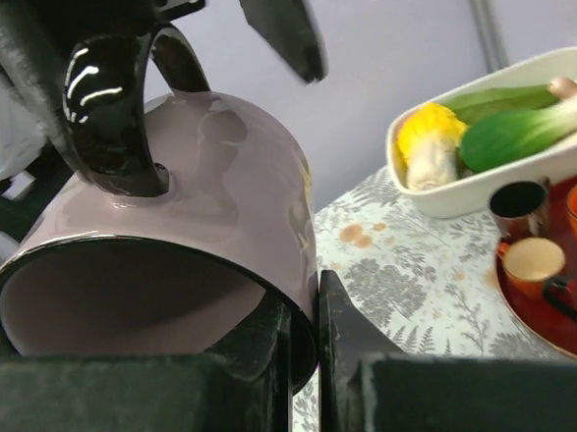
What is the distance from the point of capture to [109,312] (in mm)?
148

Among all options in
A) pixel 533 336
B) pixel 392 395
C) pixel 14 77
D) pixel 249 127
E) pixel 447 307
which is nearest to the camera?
pixel 392 395

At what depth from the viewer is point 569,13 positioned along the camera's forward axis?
66.7 centimetres

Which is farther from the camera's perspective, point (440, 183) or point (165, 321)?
point (440, 183)

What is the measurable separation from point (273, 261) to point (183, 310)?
0.07 metres

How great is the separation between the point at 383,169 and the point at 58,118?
2.626 feet

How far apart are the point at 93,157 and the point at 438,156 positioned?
0.62m

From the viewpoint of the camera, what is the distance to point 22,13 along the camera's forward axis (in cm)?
10.7

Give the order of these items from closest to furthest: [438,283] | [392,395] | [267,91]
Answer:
[392,395] → [438,283] → [267,91]

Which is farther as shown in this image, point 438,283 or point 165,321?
point 438,283

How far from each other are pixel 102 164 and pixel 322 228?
736 mm

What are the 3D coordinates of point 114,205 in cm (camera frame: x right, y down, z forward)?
(-4.0, -0.2, 10.0)

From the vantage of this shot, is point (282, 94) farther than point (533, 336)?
Yes

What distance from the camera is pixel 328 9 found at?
0.77m

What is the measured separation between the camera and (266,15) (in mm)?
122

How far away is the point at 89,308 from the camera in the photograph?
143 mm

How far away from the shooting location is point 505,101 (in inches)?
28.24

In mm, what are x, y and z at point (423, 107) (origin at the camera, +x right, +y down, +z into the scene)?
(244, -196, 760)

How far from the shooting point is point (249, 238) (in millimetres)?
107

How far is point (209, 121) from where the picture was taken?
0.435 ft

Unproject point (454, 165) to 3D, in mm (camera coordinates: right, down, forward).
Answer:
(258, -78, 648)

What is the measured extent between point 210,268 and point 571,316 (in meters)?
0.43
